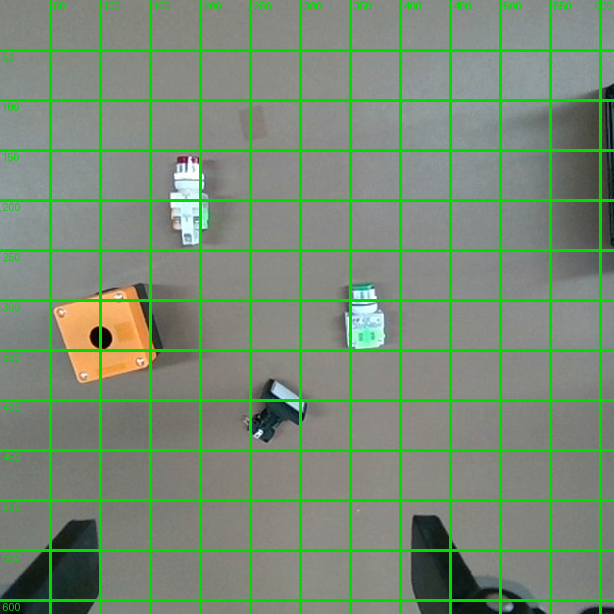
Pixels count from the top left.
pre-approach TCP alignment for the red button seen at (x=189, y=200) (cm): left: 8.7, up: 15.4
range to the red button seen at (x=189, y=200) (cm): 50.3
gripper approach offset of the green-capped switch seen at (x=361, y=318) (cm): 37.5
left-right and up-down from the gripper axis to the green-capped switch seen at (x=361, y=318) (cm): right: 7.9, up: 4.0
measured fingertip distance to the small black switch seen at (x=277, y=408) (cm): 38.5
